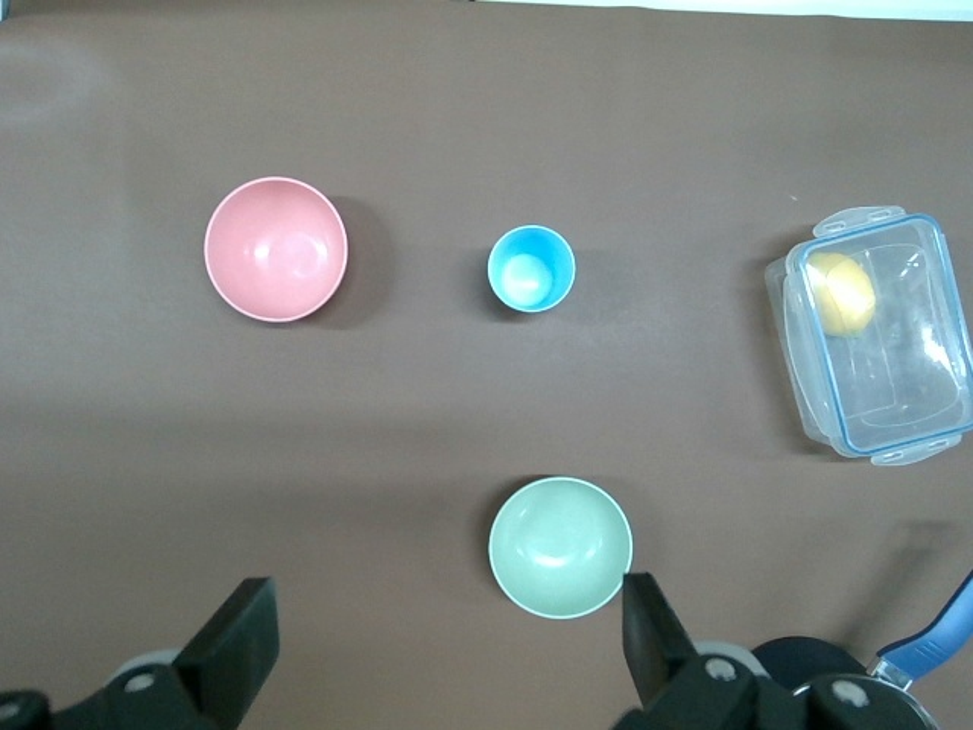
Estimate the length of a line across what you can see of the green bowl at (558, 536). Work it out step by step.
Real size: about 13.4 cm
Edges: (529, 610), (592, 483)
Apparent size = sqrt((592 - 529)^2 + (610 - 483)^2) = 142 px
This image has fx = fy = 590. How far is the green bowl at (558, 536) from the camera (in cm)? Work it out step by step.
Depth = focal length * real size / apparent size = 590 * 13.4 / 142 = 55.7 cm
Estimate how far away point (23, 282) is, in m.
0.603
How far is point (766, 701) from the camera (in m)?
0.100
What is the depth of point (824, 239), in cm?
52.1
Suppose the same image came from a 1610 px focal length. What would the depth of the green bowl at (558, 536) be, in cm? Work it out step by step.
Depth = focal length * real size / apparent size = 1610 * 13.4 / 142 = 151.9 cm
